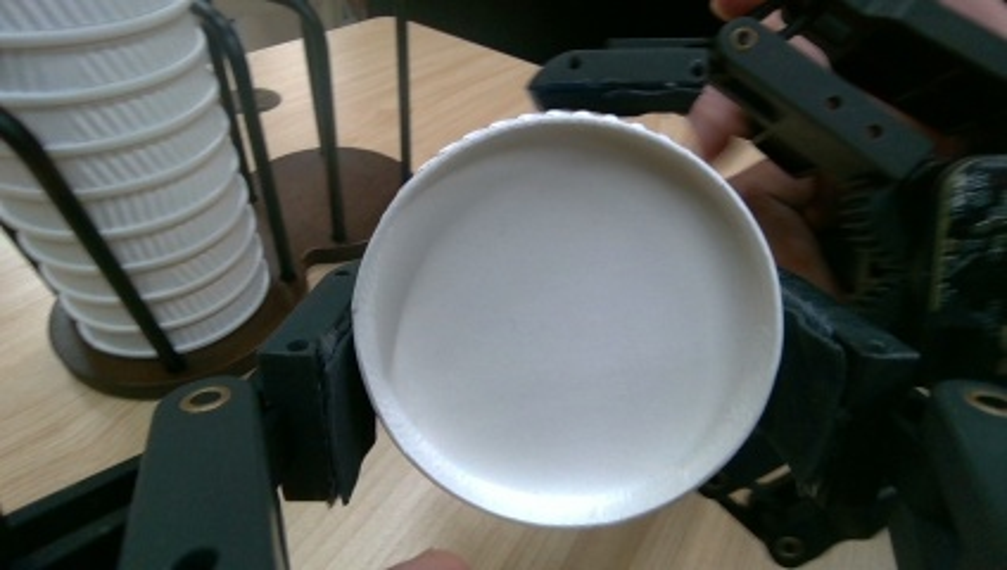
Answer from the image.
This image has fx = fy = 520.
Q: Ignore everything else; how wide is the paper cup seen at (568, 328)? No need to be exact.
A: The true width of the paper cup seen at (568, 328) is 0.06m.
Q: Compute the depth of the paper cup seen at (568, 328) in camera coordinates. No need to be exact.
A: The photo places the paper cup seen at (568, 328) at a depth of 0.08m.
